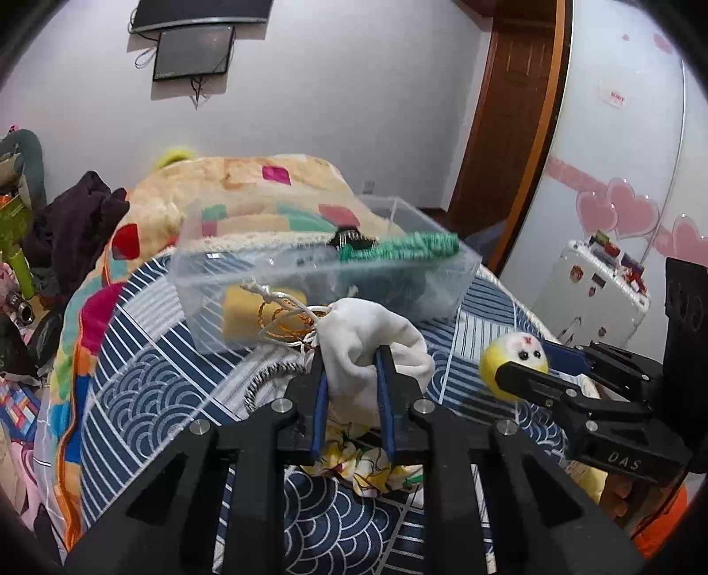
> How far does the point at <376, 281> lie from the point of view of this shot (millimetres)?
Its depth is about 205 millimetres.
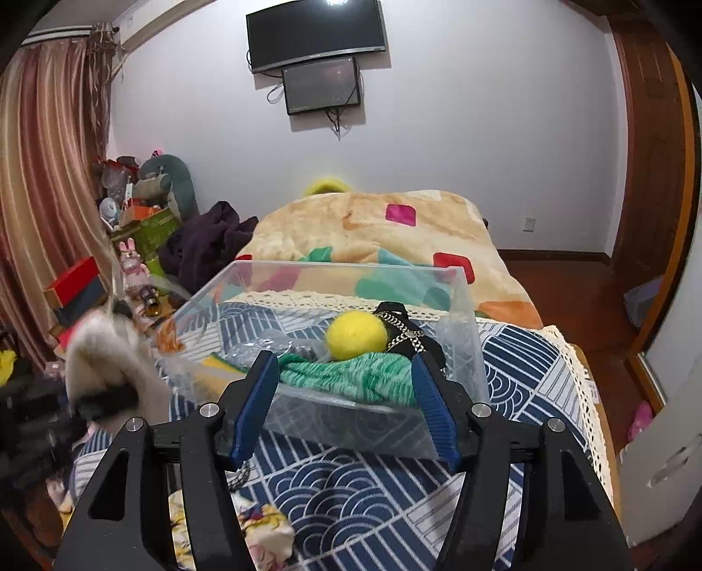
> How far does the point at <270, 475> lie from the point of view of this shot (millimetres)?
Its depth is about 163 millimetres.
